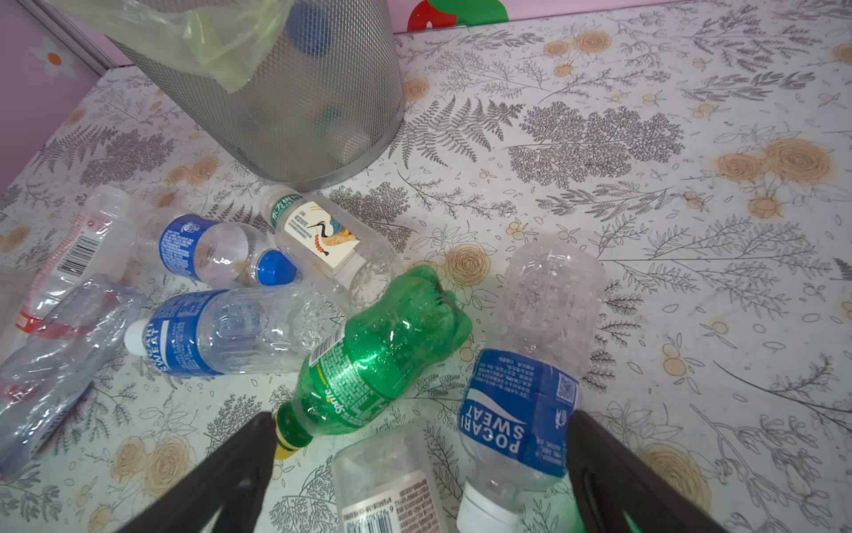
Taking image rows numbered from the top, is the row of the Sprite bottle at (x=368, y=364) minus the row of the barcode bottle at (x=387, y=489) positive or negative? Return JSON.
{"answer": "negative"}
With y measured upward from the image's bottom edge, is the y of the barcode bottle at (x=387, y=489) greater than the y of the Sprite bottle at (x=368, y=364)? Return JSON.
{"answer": "no"}
